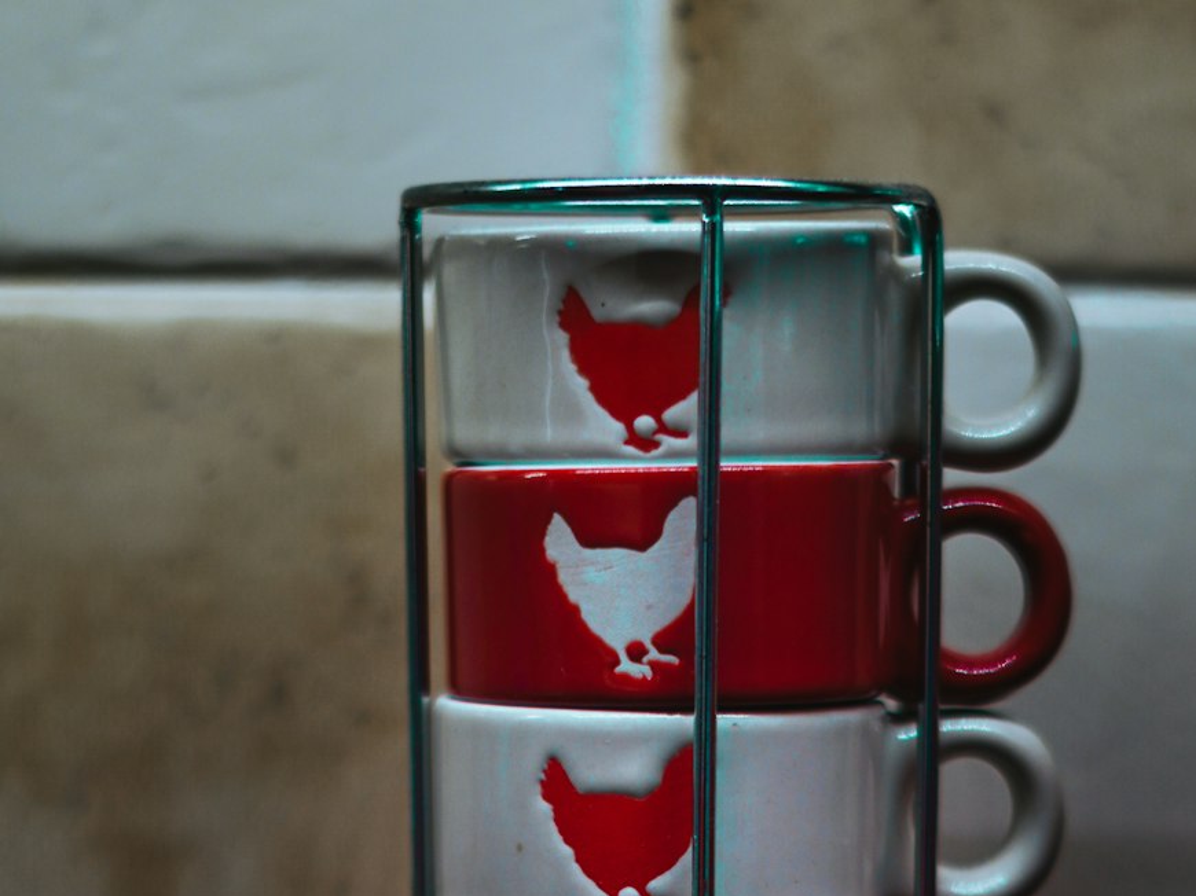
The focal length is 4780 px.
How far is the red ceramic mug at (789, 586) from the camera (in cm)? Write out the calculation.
Opposite edges: (447, 590), (1072, 582)
Real span ≈ 7.5 cm
Apparent span = √((1072 - 447)² + (590 - 582)²) = 625 px
Depth = focal length × real span / apparent span = 4780 × 7.5 / 625 = 57.4 cm
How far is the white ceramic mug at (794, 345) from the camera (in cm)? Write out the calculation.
Opposite edges: (438, 337), (1080, 349)
Real span ≈ 7.7 cm
Apparent span = √((1080 - 438)² + (349 - 337)²) = 642 px
Depth = focal length × real span / apparent span = 4780 × 7.7 / 642 = 57.3 cm
